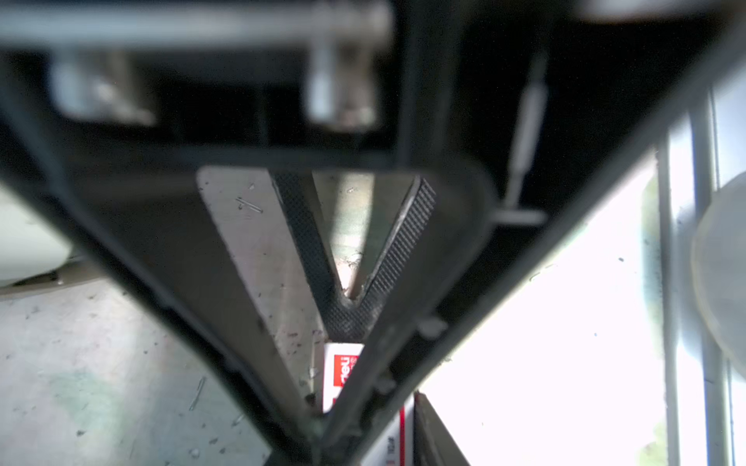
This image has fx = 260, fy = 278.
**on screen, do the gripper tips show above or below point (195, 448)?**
above

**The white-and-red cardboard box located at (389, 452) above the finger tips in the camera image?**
no

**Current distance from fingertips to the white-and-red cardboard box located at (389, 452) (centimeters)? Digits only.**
1.6

